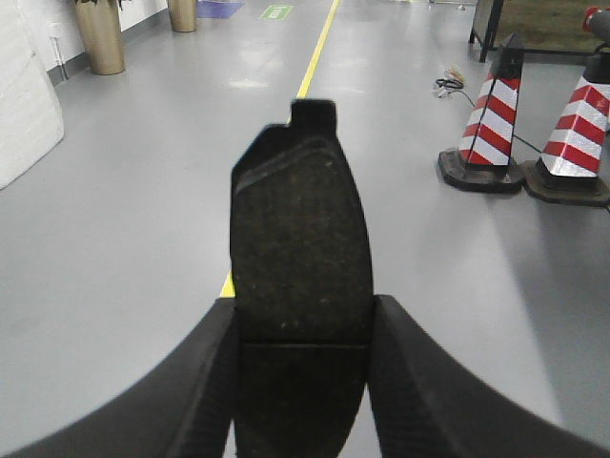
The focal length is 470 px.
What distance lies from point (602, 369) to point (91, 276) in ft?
5.51

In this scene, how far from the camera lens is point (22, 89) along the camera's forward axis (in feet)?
7.29

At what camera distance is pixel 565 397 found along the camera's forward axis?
1315 millimetres

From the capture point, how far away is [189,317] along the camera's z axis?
151.9cm

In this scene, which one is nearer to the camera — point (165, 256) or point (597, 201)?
point (165, 256)

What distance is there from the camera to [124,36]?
4.11 m

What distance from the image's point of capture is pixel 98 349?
1.41 meters

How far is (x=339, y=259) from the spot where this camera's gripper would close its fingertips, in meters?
0.02

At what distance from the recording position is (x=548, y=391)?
132.8 cm

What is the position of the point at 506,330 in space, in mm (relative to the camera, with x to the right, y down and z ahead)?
(645, 371, 1510)

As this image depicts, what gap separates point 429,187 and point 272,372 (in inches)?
85.59

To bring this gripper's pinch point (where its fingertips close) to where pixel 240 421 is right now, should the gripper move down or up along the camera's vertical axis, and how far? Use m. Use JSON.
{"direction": "down", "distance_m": 0.045}

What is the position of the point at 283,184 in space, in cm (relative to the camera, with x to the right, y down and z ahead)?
(-0.7, -1.0, 14.9)

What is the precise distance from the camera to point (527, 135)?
277.5 centimetres

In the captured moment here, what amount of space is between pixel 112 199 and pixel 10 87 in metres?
0.70

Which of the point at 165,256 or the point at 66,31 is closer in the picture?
the point at 165,256

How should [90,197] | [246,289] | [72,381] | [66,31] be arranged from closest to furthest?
[246,289] < [72,381] < [90,197] < [66,31]

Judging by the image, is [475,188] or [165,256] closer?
[165,256]

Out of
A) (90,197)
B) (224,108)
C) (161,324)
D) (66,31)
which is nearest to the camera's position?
(161,324)

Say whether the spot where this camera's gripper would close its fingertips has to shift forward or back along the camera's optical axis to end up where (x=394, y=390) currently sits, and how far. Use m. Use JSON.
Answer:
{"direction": "back", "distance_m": 0.025}

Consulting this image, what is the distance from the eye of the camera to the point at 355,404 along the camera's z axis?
151 millimetres

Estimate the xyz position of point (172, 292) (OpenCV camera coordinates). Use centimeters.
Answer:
(-45.3, 26.7, 161.1)

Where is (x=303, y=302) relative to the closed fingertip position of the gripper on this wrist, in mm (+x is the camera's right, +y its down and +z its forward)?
(0, -1, 32)

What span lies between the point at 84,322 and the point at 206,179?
3.080 feet

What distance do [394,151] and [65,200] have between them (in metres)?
1.63

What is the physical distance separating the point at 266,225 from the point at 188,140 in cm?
256.2

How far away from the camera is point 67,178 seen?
7.334ft
